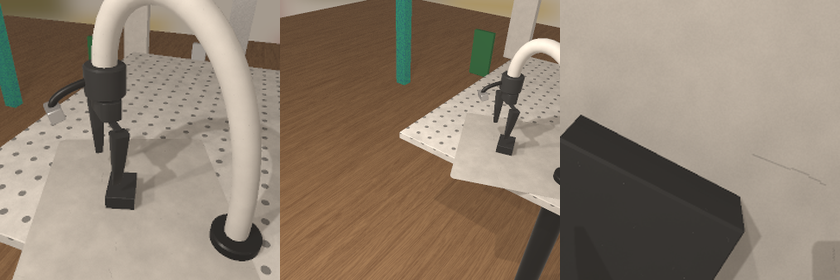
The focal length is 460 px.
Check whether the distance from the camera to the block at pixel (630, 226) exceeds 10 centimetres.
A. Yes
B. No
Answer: A
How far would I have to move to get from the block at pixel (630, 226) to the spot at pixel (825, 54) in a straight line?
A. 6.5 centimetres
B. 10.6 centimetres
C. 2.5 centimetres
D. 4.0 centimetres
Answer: B
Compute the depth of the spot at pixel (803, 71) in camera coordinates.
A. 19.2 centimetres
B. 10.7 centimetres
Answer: A
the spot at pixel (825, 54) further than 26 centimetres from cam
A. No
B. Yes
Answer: A
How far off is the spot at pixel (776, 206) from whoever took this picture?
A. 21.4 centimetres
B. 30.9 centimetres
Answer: A
